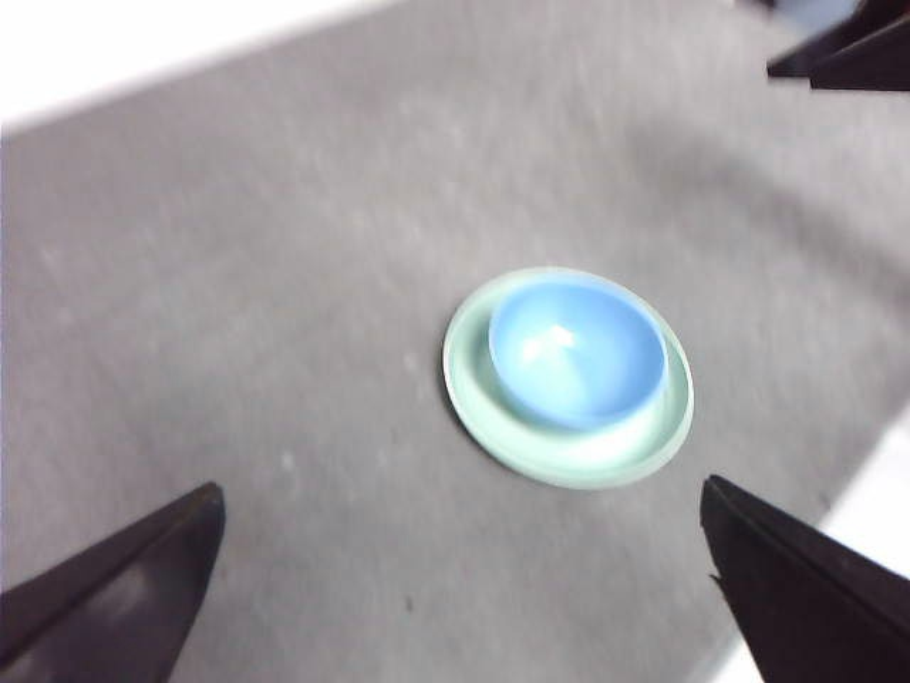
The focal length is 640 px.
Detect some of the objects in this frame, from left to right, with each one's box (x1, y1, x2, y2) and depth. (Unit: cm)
1. light green plate: [442, 269, 694, 489], 50.2 cm
2. blue bowl: [489, 273, 667, 430], 54.4 cm

